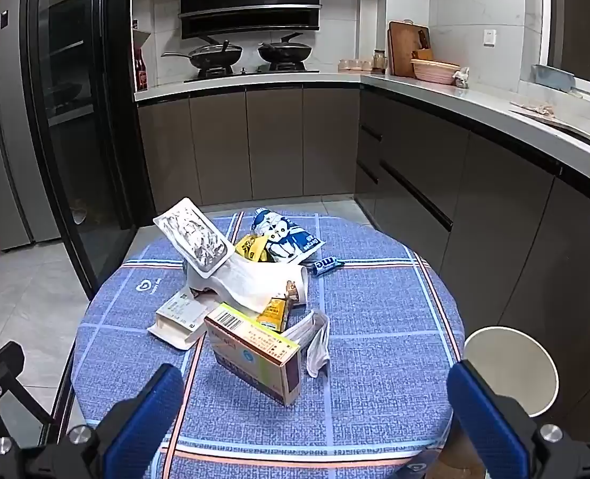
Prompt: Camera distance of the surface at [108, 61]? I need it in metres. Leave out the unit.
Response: 1.36

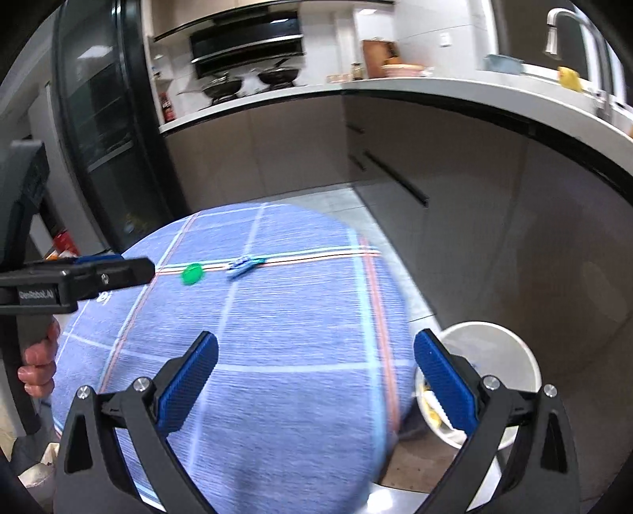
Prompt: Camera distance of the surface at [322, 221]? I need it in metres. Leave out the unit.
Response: 0.38

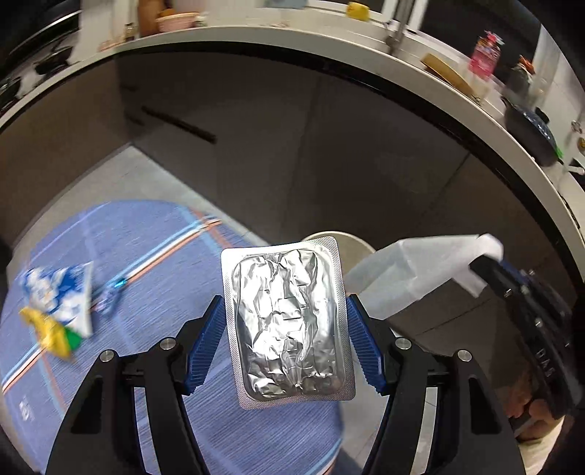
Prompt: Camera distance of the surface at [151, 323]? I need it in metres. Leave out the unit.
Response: 0.21

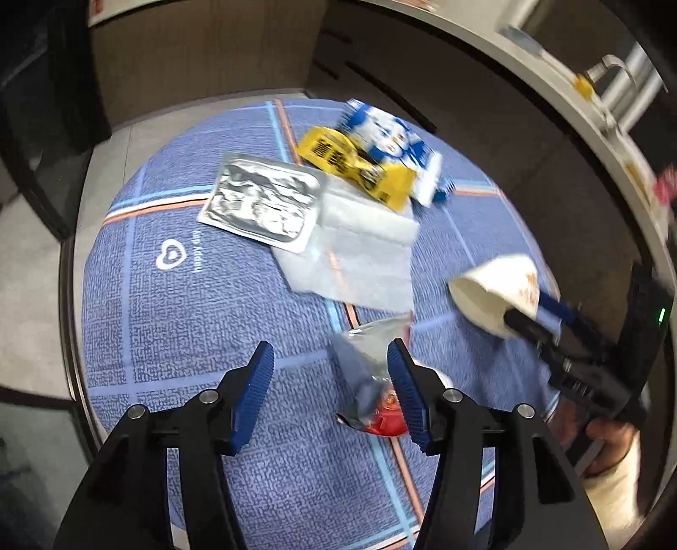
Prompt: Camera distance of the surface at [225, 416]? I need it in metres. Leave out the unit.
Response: 0.07

